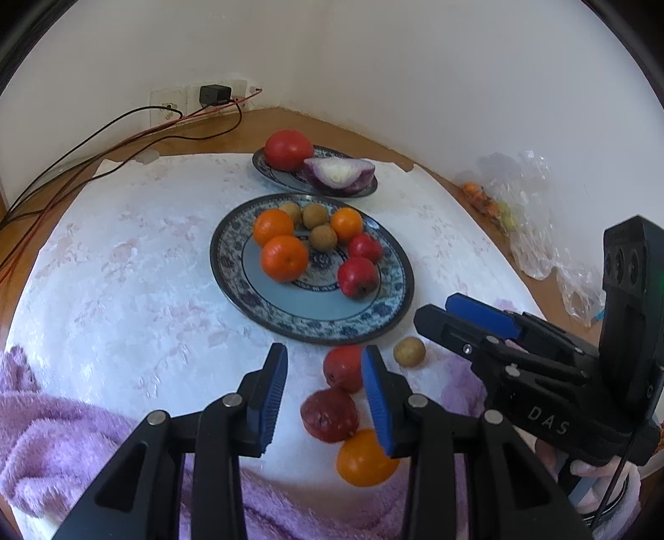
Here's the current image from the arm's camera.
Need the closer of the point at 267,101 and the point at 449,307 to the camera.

point at 449,307

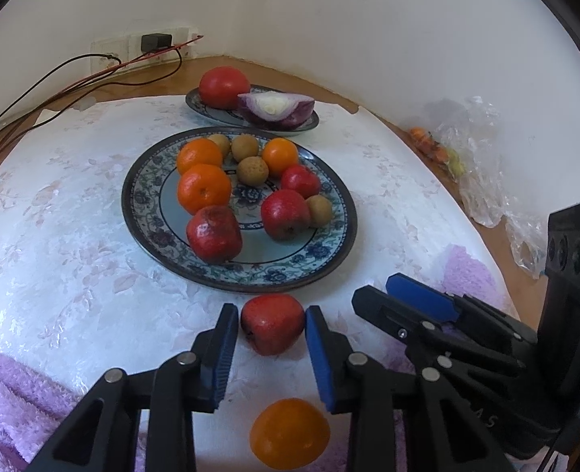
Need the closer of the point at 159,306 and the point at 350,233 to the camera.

point at 159,306

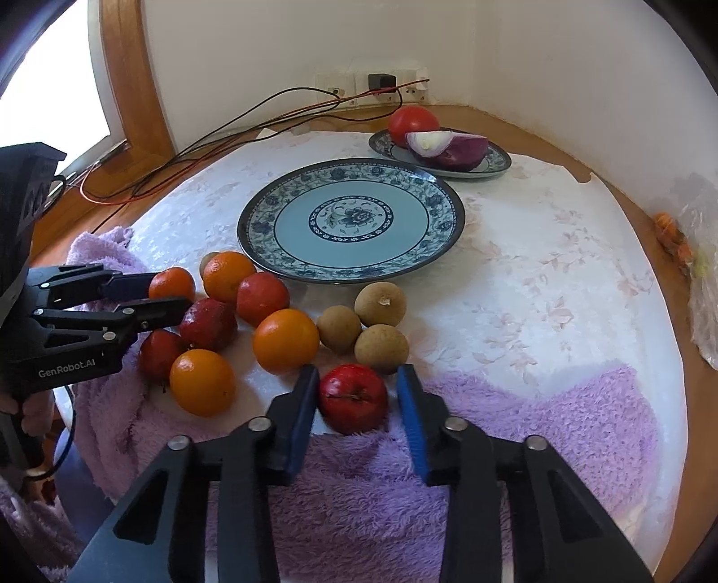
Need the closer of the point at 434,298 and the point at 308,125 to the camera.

point at 434,298

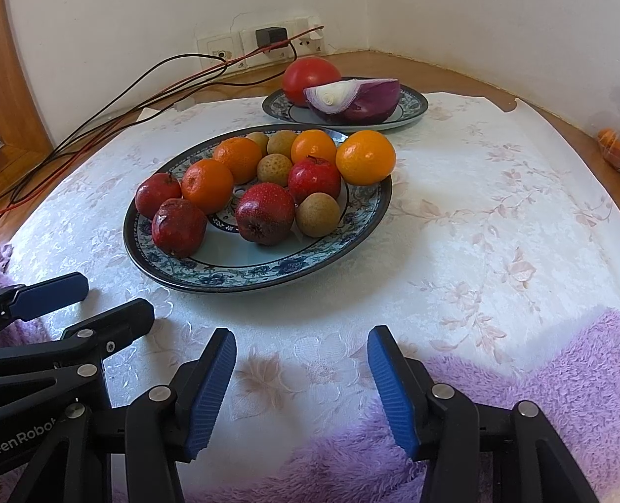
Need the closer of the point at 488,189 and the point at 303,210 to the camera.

point at 303,210

